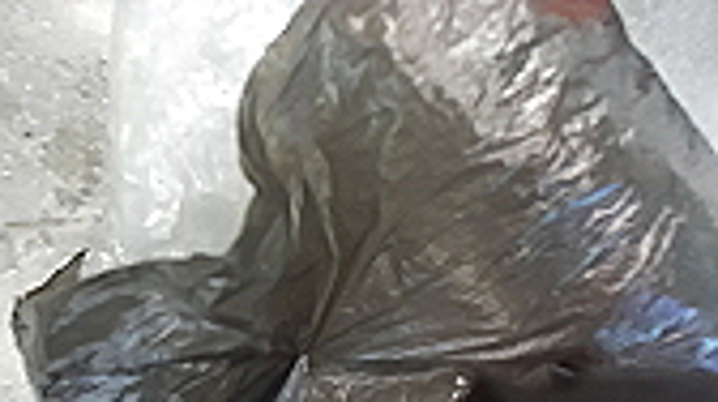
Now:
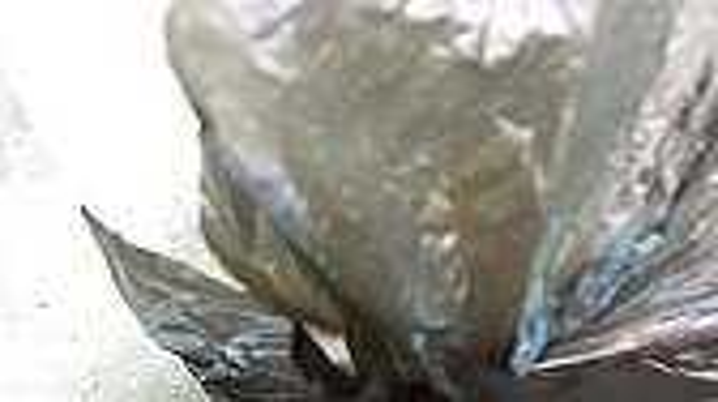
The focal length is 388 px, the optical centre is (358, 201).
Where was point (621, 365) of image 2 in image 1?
out of view
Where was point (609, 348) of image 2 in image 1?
out of view
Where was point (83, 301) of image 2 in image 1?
out of view
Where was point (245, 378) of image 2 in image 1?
out of view
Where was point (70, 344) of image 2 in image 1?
out of view
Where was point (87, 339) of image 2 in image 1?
out of view
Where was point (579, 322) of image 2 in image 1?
out of view
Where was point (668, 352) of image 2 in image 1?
out of view
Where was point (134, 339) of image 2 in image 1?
out of view
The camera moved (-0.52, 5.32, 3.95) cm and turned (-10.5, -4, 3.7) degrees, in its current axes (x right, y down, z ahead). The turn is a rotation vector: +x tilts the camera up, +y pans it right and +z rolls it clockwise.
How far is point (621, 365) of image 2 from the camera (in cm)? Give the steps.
Same point in image 1: out of view, so can't triangulate
Depth ≈ 13.4 cm
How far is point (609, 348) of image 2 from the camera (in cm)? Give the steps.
Same point in image 1: out of view, so can't triangulate
Depth ≈ 13.6 cm
